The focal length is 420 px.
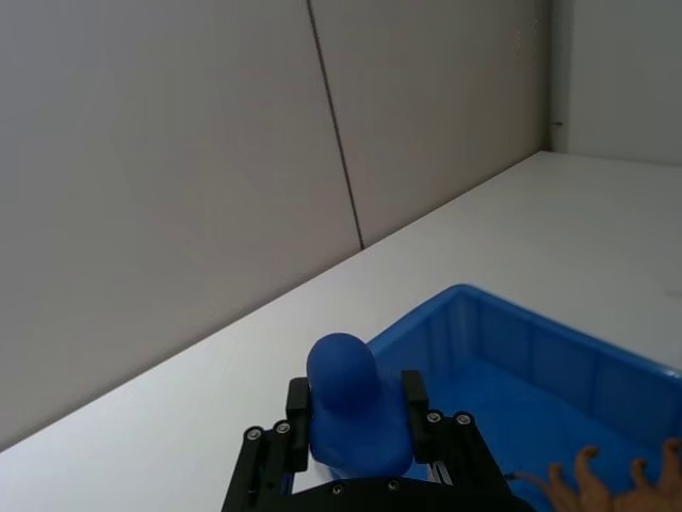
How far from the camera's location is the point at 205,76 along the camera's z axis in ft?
1.340

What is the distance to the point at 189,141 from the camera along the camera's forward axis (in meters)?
0.417

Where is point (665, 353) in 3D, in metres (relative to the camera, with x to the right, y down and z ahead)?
(0.257, 0.083, 0.330)

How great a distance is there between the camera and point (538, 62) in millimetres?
693

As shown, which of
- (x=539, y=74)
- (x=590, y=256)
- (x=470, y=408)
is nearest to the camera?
(x=470, y=408)

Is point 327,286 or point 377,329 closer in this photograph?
point 377,329

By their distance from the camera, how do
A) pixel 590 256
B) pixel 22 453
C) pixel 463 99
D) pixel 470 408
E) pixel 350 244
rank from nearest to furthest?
pixel 470 408 → pixel 22 453 → pixel 590 256 → pixel 350 244 → pixel 463 99

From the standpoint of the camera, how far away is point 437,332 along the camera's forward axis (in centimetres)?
33.5

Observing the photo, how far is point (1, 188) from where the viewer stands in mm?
341

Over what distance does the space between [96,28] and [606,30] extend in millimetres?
652

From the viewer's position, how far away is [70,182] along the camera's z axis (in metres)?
0.368

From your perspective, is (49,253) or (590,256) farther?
(590,256)

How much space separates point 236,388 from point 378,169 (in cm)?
33.2

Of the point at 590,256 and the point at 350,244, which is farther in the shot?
the point at 350,244

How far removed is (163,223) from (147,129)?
0.301 feet

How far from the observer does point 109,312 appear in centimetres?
41.4

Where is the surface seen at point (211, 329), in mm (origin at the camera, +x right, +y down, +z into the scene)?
(-151, 91, 482)

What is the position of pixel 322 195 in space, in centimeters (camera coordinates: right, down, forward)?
(-2.6, -6.7, 52.7)

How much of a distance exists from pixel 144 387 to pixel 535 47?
0.739 m

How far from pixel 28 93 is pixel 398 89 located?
0.398 m

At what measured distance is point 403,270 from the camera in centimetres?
51.7

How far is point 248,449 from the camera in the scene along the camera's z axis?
15.0cm

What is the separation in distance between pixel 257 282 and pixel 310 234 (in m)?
0.090
